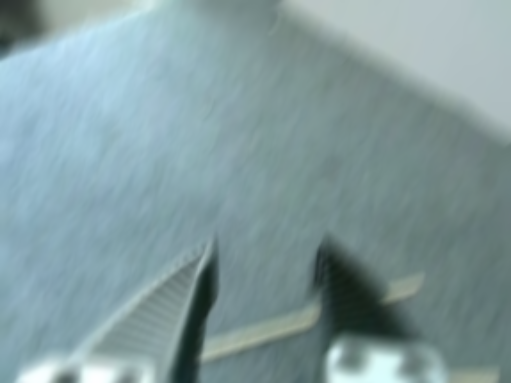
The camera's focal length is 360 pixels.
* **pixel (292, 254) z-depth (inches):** 10
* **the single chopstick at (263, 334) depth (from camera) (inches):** 9
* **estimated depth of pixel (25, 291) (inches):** 9
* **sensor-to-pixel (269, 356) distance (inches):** 9
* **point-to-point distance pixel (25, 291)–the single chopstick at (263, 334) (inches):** 6
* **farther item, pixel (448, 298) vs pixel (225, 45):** pixel (225, 45)
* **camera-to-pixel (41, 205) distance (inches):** 10
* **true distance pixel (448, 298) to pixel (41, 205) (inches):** 12
